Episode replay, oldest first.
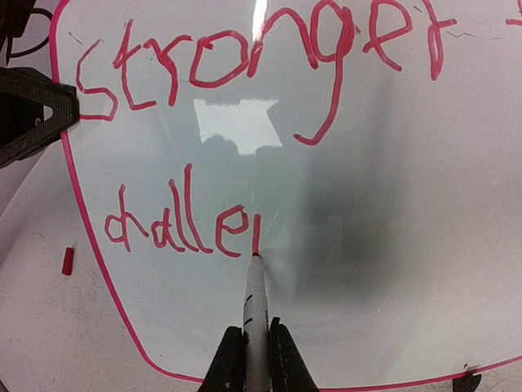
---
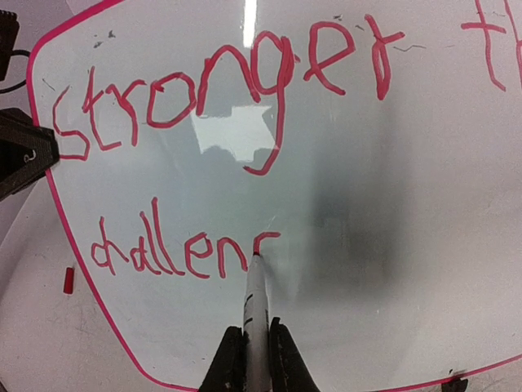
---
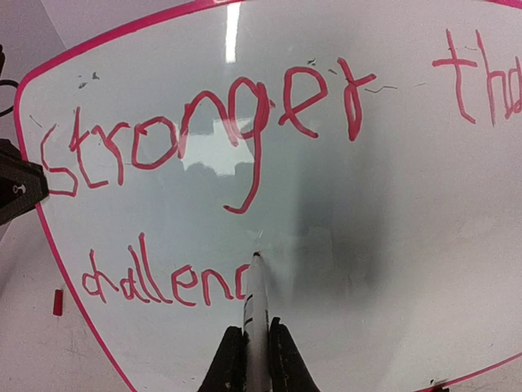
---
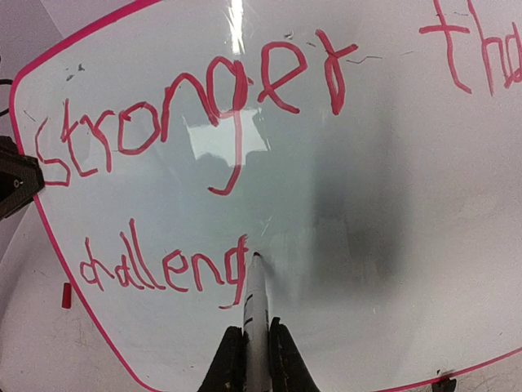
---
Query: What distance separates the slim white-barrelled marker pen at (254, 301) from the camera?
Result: 0.108 m
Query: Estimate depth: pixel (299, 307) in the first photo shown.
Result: 0.154 m
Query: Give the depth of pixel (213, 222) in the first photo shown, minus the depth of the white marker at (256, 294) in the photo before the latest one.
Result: 0.028 m
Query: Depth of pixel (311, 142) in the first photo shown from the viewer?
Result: 0.120 m
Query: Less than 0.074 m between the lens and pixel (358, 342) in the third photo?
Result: no
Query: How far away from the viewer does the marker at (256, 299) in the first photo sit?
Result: 0.112 m
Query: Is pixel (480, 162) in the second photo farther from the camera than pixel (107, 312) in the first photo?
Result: no
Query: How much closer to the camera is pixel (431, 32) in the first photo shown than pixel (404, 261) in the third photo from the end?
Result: 0.042 m
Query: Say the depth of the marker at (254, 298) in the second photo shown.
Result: 0.113 m
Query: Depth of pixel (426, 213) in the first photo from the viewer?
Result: 0.122 m
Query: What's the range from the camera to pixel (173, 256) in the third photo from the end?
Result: 0.155 m
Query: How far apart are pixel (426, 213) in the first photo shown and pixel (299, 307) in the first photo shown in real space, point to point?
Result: 0.088 m
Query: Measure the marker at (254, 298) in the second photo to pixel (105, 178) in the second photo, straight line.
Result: 0.106 m
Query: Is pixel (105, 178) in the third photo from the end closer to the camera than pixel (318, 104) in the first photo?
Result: no
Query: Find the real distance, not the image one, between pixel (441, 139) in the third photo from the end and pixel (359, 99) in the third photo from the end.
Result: 0.044 m
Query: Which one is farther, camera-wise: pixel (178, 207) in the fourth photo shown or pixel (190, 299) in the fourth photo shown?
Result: pixel (190, 299) in the fourth photo shown
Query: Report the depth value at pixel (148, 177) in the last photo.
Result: 0.139 m
